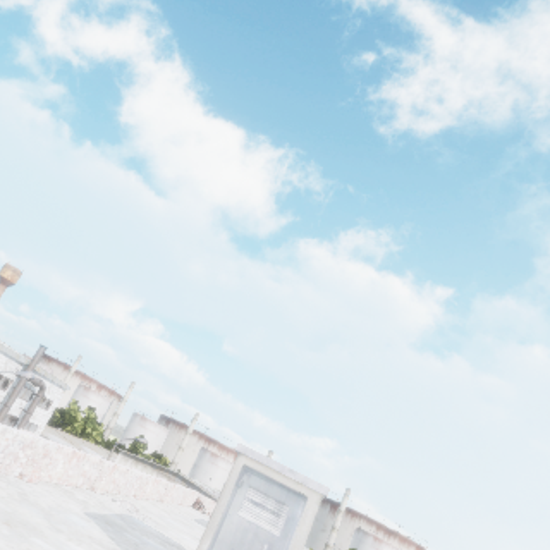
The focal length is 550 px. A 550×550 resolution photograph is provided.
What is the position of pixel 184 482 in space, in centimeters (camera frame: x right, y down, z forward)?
(-1148, 2479, 6693)

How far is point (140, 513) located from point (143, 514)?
2.29 feet

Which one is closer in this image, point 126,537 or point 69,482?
point 126,537

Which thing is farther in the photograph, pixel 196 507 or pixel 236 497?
pixel 196 507

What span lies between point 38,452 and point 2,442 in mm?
1330

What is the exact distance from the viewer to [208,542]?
27.3ft

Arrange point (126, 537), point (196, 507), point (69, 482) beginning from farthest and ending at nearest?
point (196, 507) > point (69, 482) > point (126, 537)

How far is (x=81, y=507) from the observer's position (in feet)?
37.2

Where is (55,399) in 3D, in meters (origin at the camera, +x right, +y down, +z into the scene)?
(-21.95, 12.32, 52.59)

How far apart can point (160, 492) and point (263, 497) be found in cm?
1578

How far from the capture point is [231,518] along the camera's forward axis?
8462 mm

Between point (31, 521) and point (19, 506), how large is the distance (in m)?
0.67

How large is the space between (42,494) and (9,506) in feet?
8.29

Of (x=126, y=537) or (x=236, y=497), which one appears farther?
(x=126, y=537)

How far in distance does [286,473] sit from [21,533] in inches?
150

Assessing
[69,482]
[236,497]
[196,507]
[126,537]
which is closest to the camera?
[236,497]

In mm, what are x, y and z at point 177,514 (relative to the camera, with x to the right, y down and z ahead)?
(-3976, 9263, 21656)

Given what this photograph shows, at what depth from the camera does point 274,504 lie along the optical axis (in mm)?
8537

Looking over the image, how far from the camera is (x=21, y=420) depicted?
152ft

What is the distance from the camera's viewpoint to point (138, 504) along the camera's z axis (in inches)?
697

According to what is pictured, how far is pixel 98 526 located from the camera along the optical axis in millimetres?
10374

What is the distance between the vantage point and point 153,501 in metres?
21.9

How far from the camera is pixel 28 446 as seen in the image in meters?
10.6
